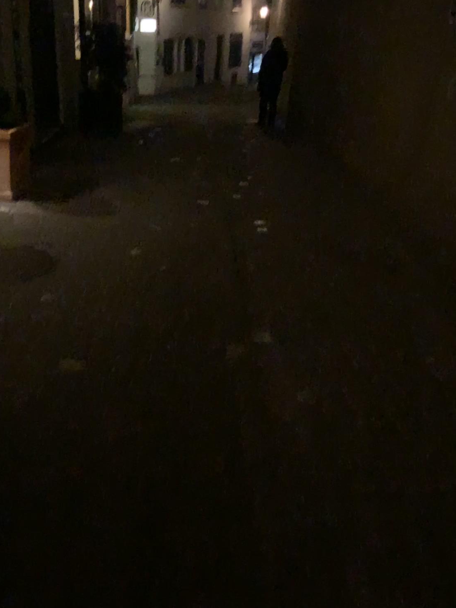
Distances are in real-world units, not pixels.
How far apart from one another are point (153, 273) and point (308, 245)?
1200 mm

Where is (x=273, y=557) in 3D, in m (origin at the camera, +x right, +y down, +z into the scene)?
(0.13, 0.71, 1.87)

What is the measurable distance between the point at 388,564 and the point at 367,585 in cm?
11

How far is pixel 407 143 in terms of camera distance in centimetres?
456

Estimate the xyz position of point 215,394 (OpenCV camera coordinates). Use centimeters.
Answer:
(-5, 37, 268)

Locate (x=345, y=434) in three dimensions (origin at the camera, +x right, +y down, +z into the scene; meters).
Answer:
(0.43, 0.48, 2.45)

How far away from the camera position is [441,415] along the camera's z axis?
8.46 feet

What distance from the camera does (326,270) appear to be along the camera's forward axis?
4.08 metres

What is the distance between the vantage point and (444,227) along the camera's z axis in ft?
12.1

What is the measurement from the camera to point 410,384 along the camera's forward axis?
2799 millimetres

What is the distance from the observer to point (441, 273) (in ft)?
12.0

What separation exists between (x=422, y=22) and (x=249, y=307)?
2349mm

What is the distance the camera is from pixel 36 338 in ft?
9.88

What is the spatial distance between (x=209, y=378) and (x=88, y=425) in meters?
0.60

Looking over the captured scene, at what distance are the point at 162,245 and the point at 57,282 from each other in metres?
0.95

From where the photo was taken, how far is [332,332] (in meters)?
3.26

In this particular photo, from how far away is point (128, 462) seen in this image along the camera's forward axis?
7.25ft
